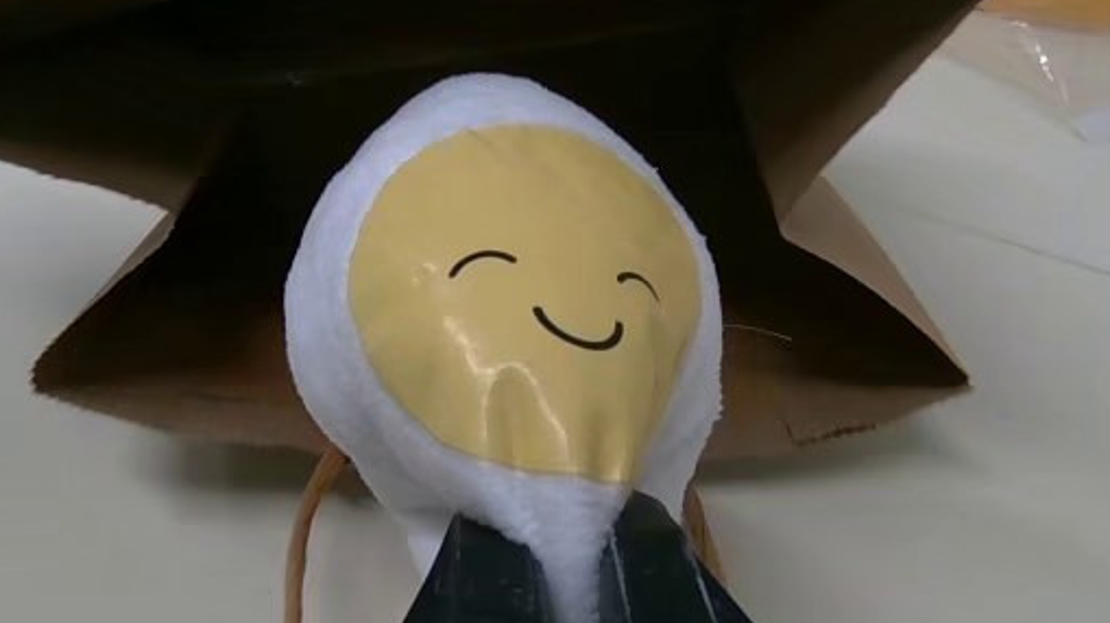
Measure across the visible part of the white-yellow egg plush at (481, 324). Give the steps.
True size ≈ 5.5 cm
Opposite edges: (318, 200), (687, 482)
Size in the image = √((687 − 318)² + (482 − 200)²) = 464 px
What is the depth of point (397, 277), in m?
0.09
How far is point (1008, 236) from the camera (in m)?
0.24
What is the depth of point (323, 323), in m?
0.10
